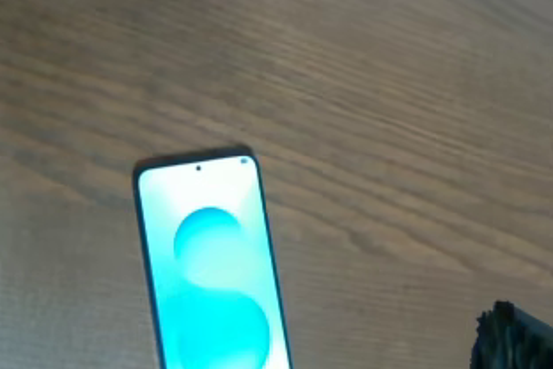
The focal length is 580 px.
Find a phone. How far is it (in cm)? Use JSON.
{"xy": [199, 190], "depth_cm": 32.6}
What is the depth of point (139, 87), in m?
0.332
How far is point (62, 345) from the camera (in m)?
0.297
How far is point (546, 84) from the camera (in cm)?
45.3
